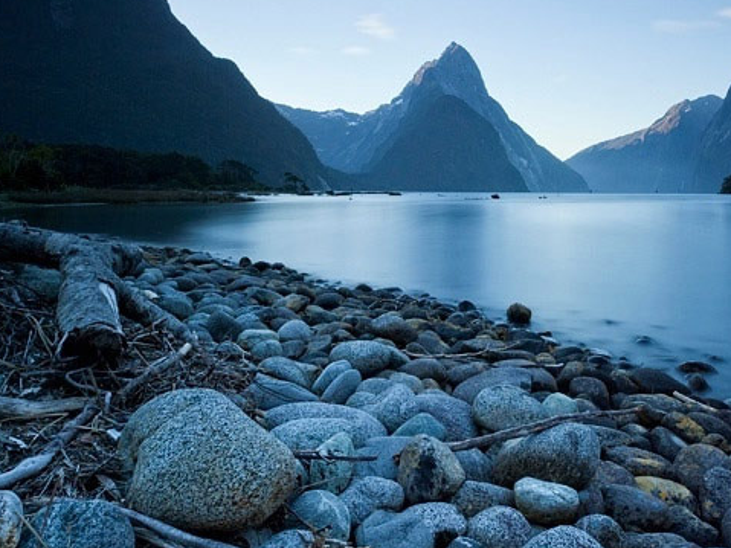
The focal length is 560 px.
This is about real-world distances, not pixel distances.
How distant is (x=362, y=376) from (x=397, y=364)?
19.8 inches

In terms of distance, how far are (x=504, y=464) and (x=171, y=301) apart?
6595 mm

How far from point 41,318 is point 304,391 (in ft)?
7.47

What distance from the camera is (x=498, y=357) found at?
8067 millimetres

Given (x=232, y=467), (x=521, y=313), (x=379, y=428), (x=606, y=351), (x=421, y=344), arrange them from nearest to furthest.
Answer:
1. (x=232, y=467)
2. (x=379, y=428)
3. (x=421, y=344)
4. (x=606, y=351)
5. (x=521, y=313)

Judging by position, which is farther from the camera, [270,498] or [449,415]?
[449,415]

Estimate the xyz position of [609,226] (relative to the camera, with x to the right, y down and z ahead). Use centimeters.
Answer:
(2011, -377, 4339)

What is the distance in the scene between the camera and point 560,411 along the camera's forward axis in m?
5.38

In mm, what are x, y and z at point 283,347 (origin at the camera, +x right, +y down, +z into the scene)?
(-918, 849, 7259)

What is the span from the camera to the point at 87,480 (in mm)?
3183

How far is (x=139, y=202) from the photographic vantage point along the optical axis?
7065 centimetres

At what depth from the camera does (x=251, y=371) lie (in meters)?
5.46

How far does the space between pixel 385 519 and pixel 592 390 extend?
4.16 m

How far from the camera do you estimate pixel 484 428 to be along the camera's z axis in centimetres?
468

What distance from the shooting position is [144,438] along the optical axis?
3222 millimetres

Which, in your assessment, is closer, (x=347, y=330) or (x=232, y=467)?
(x=232, y=467)

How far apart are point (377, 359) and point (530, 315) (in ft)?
25.5

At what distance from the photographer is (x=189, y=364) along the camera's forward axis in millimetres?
4782

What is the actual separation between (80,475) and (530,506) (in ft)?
7.68

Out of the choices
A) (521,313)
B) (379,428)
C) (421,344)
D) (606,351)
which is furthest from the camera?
(521,313)

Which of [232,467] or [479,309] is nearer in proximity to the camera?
[232,467]

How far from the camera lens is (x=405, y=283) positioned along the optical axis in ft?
62.1

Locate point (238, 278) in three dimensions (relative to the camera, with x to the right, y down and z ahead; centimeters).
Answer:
(-290, 4, 1443)
